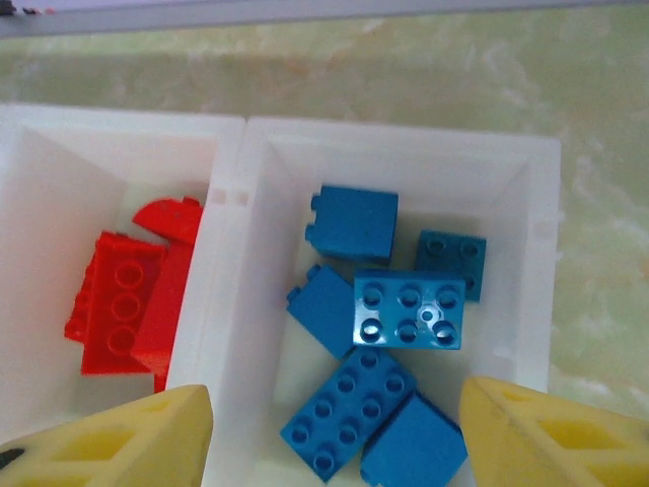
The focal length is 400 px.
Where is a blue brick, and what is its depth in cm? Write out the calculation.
Location: (408, 309)
Opposite edges: (355, 307), (462, 311)
Size in the image = sqrt((462 - 355)^2 + (311 - 307)^2) = 107 px
True size ≈ 4.7 cm
Depth = focal length * true size / size in the image = 400 * 4.7 / 107 = 17.6 cm
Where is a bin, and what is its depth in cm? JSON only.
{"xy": [401, 142], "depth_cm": 15.0}
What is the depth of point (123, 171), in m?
0.23
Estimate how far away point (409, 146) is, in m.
0.15
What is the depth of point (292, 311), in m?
0.21
